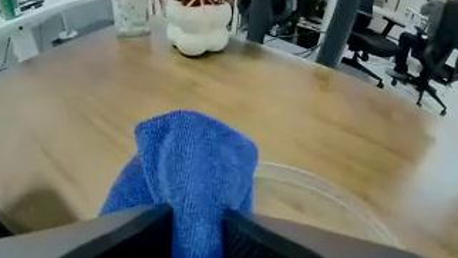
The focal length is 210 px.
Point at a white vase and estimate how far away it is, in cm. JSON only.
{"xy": [199, 26], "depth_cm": 31.4}
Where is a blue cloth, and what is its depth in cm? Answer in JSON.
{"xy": [194, 153], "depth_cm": 10.9}
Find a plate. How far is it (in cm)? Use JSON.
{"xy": [336, 205], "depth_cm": 14.6}
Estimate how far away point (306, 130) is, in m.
0.22
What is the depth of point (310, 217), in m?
0.14
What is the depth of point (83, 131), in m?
0.21
